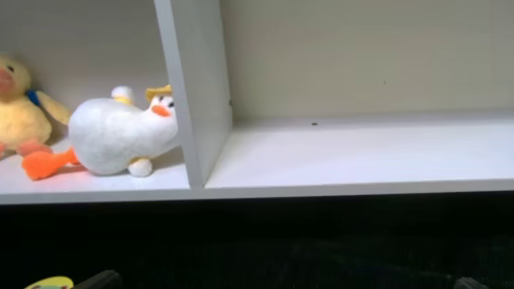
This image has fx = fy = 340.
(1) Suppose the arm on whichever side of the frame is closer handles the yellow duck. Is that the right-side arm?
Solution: no
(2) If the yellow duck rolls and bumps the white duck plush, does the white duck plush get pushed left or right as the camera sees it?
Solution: right
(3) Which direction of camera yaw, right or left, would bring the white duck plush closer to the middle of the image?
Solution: left
